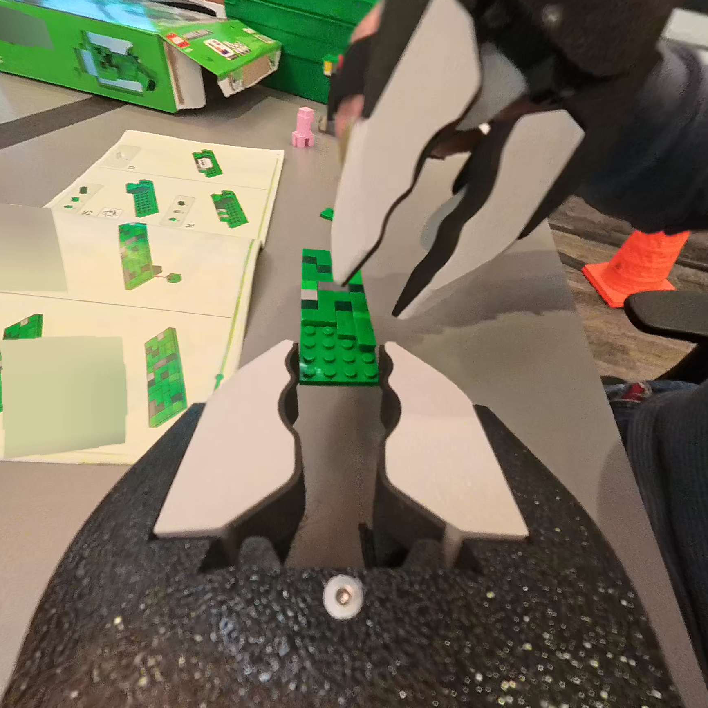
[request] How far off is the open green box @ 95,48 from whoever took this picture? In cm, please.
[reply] About 40.1cm
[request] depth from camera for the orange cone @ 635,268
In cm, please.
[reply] About 157.3cm
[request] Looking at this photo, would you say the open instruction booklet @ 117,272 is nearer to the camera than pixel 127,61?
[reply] Yes
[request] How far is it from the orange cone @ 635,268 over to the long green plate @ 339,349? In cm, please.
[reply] About 195.4cm
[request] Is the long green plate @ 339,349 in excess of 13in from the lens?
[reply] No
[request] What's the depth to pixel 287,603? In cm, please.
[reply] About 4.7cm
